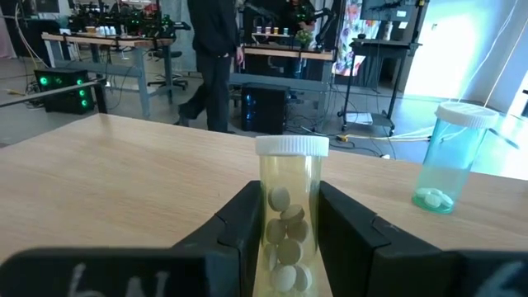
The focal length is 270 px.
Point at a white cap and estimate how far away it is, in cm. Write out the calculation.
Position in the image: (283, 144)
Opposite edges: (256, 145), (328, 146)
Size in pixels = √((328 − 256)² + (146 − 145)²) = 72 px
Physical size ≈ 2.8 cm
Distance = focal length × physical size / size in pixels = 270 × 2.8 / 72 = 10.5 cm
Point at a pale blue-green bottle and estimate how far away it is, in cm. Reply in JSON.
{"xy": [464, 122], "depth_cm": 13.8}
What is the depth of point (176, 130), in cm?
25.7
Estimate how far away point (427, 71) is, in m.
4.29
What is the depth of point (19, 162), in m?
0.19
